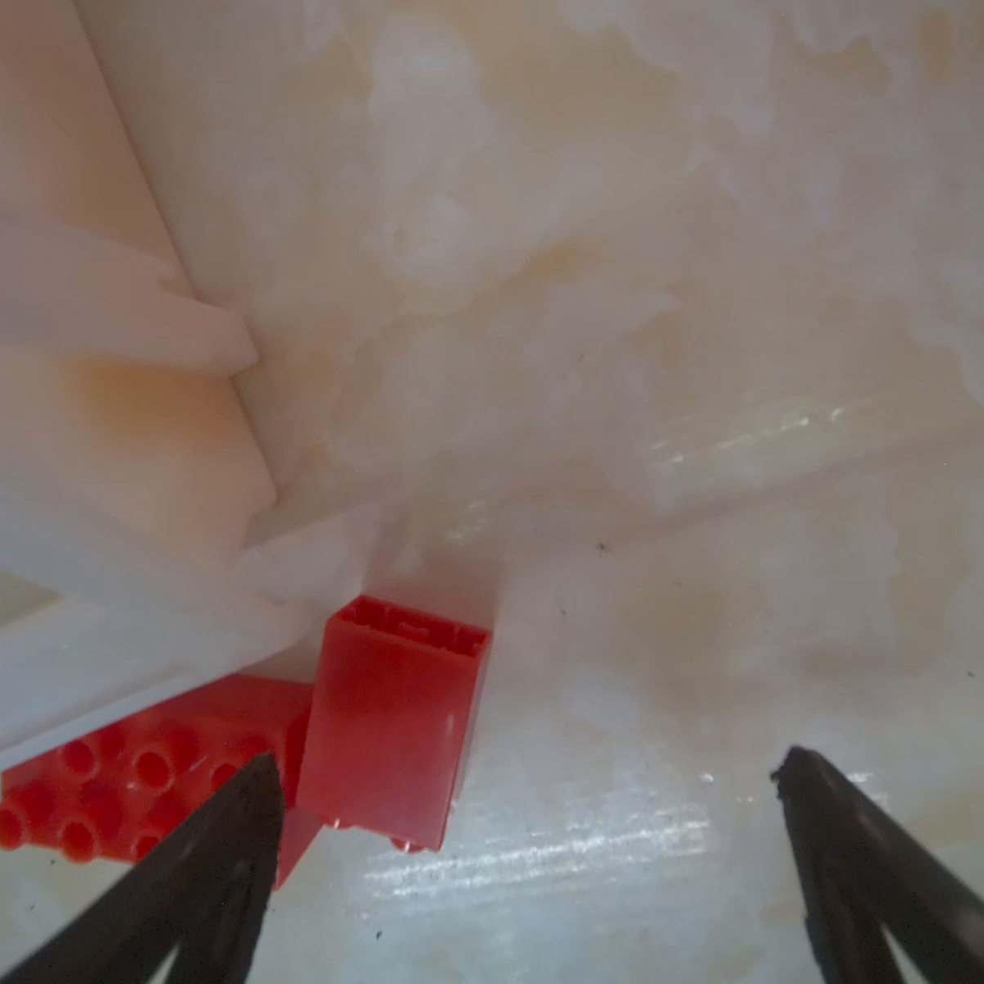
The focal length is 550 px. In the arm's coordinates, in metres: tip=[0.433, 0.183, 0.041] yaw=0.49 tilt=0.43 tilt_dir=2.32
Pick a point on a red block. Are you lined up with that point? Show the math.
Red block: at (401, 667)
Spot straight below the gripper: (542, 722)
Gap right in the image ≈ -0.025 m
Gap up in the image ≈ 0.017 m
Image right, in the arm's axes = (cos(yaw), sin(yaw)) = (cos(0.49), sin(0.49)) = (0.882, 0.471)
Image up, in the arm's axes = (-sin(yaw), cos(yaw)) = (-0.471, 0.882)
Move = gap right × image right + gap up × image up = -0.025 × (0.882, 0.471) + 0.017 × (-0.471, 0.882) = (-0.030, 0.003) m
New position = tip + move = (0.433, 0.183) + (-0.030, 0.003) = (0.403, 0.186) m
Distance to move = √((-0.030)² + 0.003²) = 0.030 m
Lined up (within 0.02 m)? 0.030 ≥ 0.02, so no
